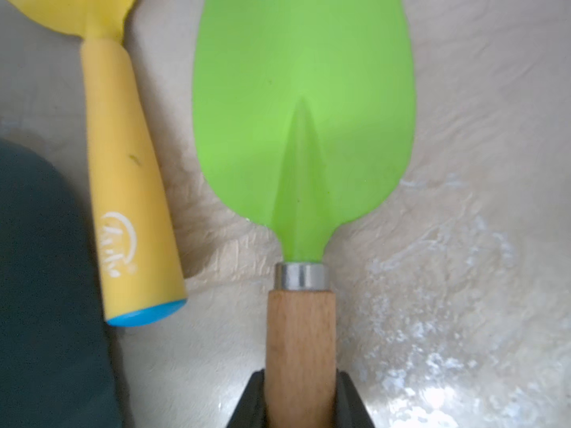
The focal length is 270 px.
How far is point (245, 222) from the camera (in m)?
0.12
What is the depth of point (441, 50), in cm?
10.6
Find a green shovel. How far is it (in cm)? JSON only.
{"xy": [305, 88], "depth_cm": 10.1}
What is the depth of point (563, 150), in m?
0.10
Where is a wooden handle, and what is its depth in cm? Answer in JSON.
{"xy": [300, 375], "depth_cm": 8.0}
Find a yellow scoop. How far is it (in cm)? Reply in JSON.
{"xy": [137, 256], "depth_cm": 9.0}
